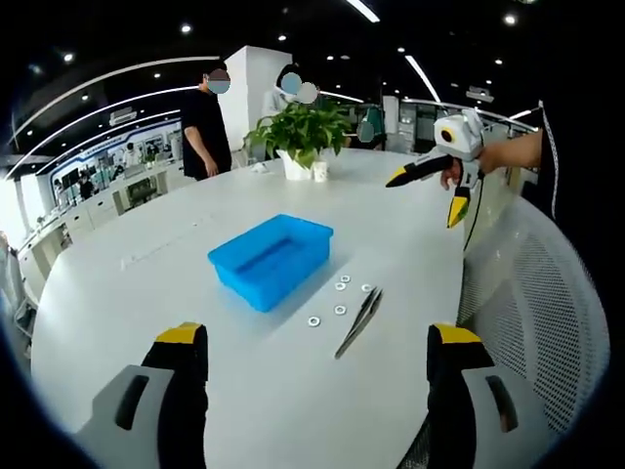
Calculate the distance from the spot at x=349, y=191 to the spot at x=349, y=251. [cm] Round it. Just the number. 35
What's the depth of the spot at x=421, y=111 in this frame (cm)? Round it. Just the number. 433
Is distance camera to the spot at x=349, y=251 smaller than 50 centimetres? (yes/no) Yes.
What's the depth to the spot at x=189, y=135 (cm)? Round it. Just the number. 94
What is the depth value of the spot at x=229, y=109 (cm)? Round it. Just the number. 266
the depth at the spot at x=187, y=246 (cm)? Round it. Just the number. 39
